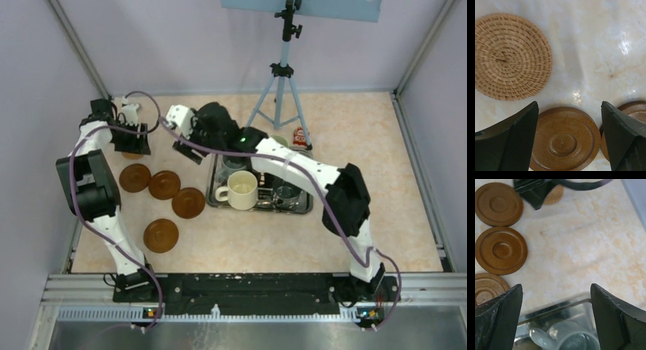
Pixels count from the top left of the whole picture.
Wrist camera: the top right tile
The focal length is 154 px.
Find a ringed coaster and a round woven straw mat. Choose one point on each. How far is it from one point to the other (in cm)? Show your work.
Ringed coaster: pixel (564, 140), depth ≈ 21.1 cm
Round woven straw mat: pixel (505, 56), depth ≈ 16.8 cm
Gap in the image plane ≈ 12.5 cm
Depth gap = 21.1 - 16.8 = 4.3 cm
Distance = √(gap in the image plane² + depth gap²) = √(12.5² + 4.3²) = 13.2 cm
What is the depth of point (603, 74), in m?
0.197
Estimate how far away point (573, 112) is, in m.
0.198
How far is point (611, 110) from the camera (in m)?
0.118
